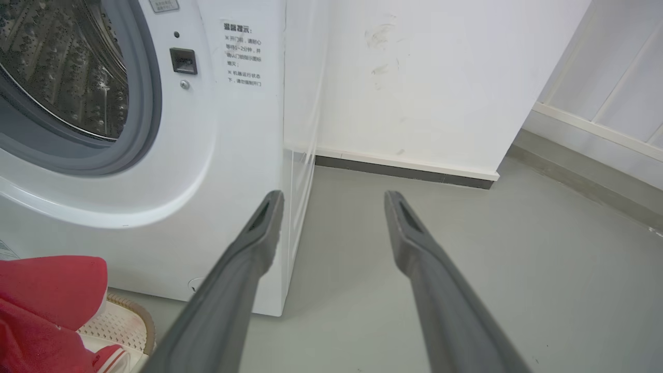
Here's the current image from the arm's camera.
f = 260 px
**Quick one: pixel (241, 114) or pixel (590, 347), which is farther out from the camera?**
pixel (590, 347)

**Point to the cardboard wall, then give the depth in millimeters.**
Not found.

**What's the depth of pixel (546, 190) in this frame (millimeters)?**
1029

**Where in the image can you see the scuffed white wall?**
(440, 77)

